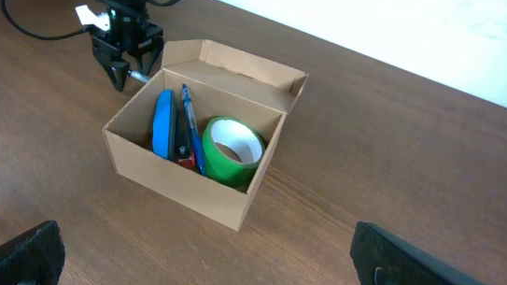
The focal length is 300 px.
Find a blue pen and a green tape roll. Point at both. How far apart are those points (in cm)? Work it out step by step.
Blue pen: pixel (197, 144), depth ≈ 39.6 cm
Green tape roll: pixel (228, 132), depth ≈ 44.0 cm
Offset in the image plane ≈ 4.5 cm
Depth offset = 44.0 - 39.6 = 4.4 cm
Distance = sqrt(offset in the image plane^2 + depth offset^2) = sqrt(4.5^2 + 4.4^2) = 6.3 cm
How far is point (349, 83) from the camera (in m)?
0.599
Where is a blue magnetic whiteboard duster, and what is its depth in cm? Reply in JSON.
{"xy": [166, 110], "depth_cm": 42.4}
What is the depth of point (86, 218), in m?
0.395
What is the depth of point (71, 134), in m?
0.485
